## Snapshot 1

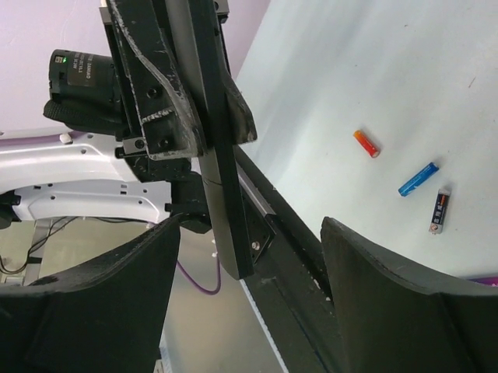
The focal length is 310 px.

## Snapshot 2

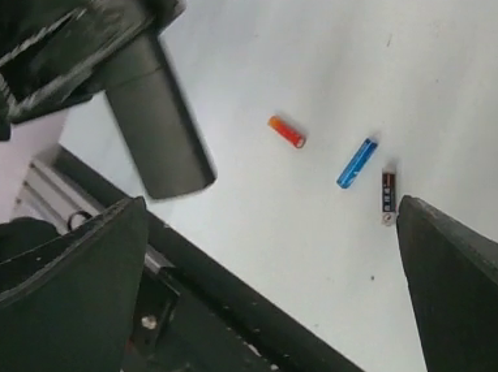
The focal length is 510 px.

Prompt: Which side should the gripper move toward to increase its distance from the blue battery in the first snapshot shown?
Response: left

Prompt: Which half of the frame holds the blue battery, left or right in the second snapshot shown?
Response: right

